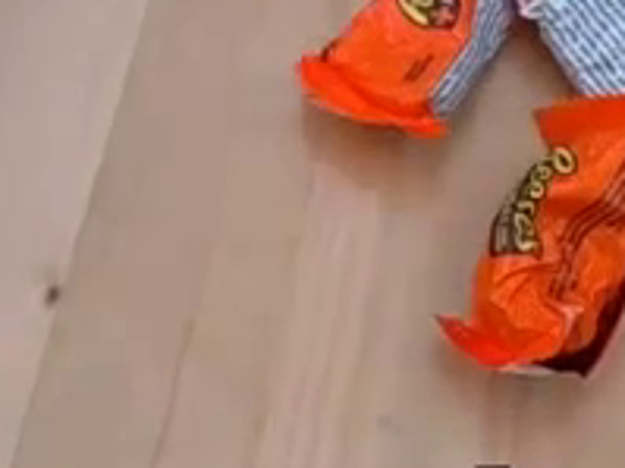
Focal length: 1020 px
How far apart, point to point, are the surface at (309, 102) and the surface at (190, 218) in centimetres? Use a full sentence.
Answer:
The vector from the surface at (309, 102) to the surface at (190, 218) has a length of 4.1 centimetres.
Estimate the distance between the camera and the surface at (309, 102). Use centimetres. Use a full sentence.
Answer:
The photo places the surface at (309, 102) at a depth of 25.6 centimetres.
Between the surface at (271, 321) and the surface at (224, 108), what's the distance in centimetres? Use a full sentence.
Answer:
The estimated distance from the surface at (224, 108) to the surface at (271, 321) is 5.5 centimetres.
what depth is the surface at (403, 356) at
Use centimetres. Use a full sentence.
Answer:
Measured from the camera, the surface at (403, 356) is 22.7 centimetres away.
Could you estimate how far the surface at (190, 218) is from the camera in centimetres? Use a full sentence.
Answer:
Seen from the camera, the surface at (190, 218) lies at a depth of 24.4 centimetres.
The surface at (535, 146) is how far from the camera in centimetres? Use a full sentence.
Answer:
Seen from the camera, the surface at (535, 146) lies at a depth of 25.0 centimetres.
